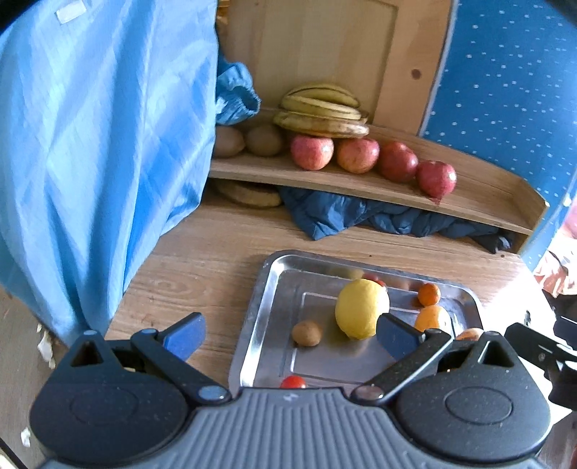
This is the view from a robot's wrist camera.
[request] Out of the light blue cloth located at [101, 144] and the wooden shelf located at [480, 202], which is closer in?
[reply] The nearer one is the light blue cloth.
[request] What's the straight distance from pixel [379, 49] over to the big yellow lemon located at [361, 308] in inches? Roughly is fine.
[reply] Straight line: 15 inches.
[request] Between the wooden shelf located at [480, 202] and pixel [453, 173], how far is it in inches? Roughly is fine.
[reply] Looks like 5 inches.
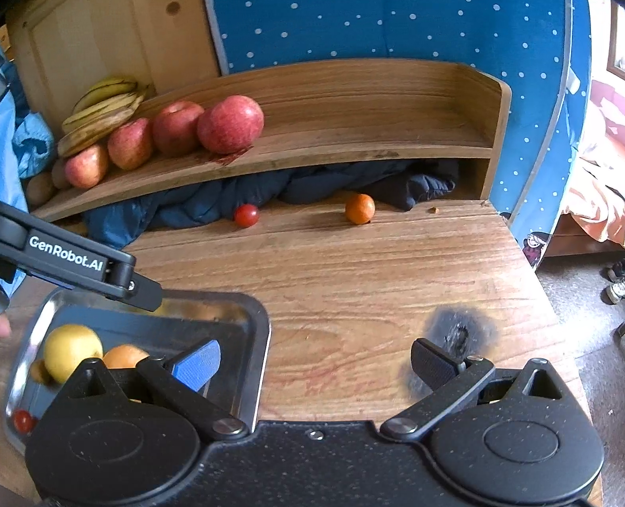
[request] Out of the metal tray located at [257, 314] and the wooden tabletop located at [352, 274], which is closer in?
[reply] The nearer one is the metal tray.
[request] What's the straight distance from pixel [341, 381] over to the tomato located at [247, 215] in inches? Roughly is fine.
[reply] Straight line: 7 inches.
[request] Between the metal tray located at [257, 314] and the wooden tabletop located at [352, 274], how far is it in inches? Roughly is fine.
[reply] Looks like 3 inches.
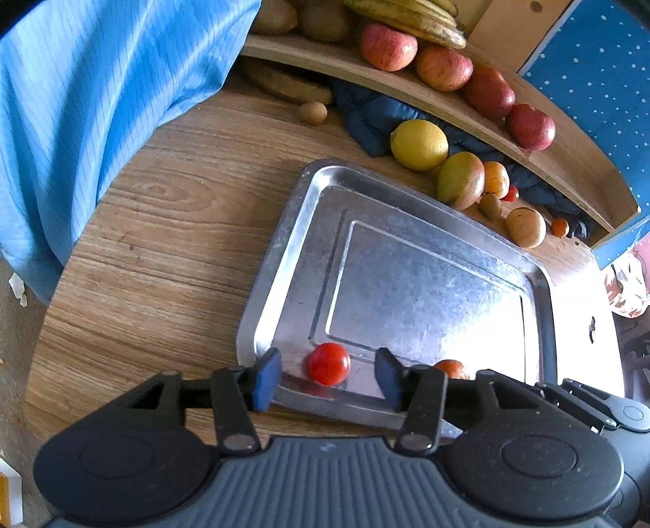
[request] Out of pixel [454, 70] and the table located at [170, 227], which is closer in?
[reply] The nearer one is the table located at [170, 227].
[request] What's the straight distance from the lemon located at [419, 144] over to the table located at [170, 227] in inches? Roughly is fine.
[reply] Straight line: 9 inches.
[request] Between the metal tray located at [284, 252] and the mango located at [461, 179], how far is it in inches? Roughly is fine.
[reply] Looks like 7 inches.
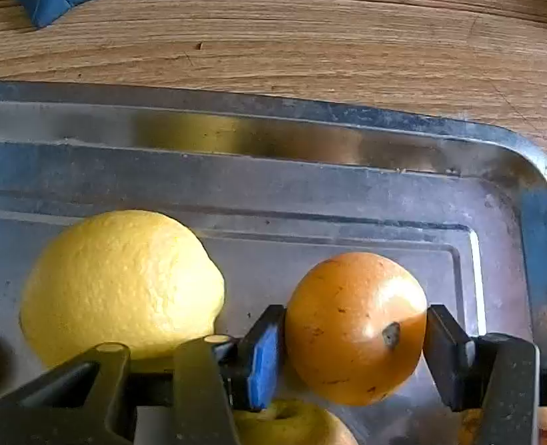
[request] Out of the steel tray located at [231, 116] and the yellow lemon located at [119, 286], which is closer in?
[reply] The nearer one is the yellow lemon.
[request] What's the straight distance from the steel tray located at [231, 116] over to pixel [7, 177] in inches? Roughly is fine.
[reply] Straight line: 4 inches.
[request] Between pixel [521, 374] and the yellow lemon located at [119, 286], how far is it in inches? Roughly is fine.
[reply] Looks like 4 inches.
